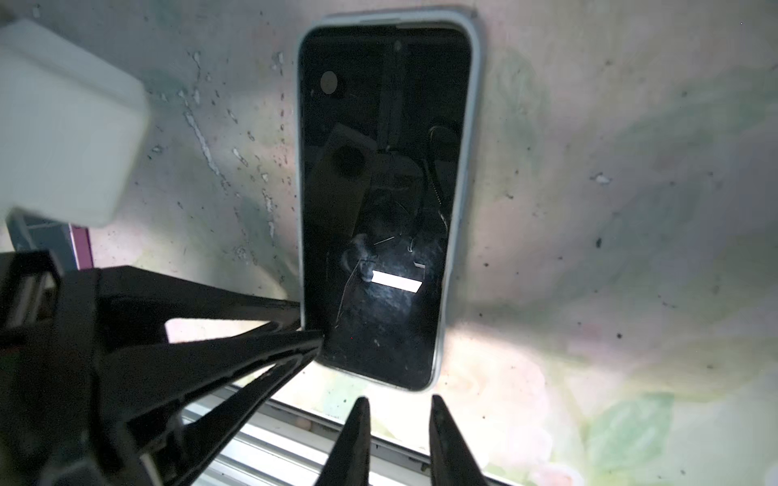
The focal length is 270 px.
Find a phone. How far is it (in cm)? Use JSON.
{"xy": [387, 68], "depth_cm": 10.4}
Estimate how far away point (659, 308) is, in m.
0.108
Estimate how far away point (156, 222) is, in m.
0.168
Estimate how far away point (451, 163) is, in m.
0.107
